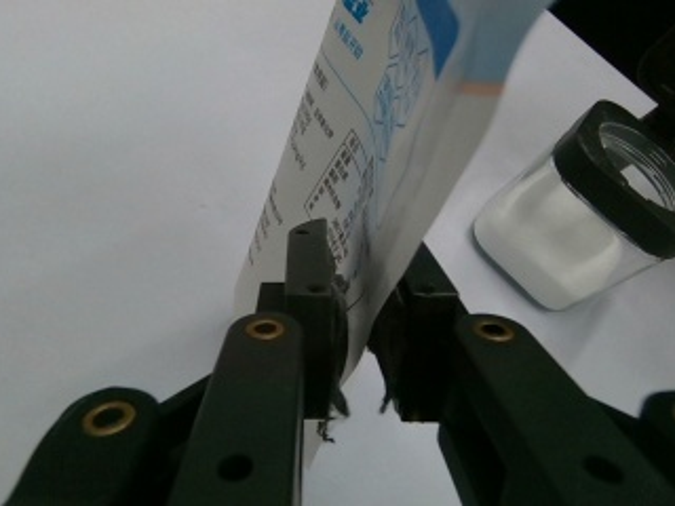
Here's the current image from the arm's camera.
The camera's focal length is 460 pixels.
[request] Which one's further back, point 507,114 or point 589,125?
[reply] Point 507,114.
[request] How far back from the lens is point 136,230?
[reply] 191 mm.
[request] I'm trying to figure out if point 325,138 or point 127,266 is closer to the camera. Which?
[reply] Point 325,138.
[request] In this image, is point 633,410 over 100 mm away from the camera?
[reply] Yes.
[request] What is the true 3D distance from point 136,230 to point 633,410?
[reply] 271 mm.
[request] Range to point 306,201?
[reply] 116 mm.
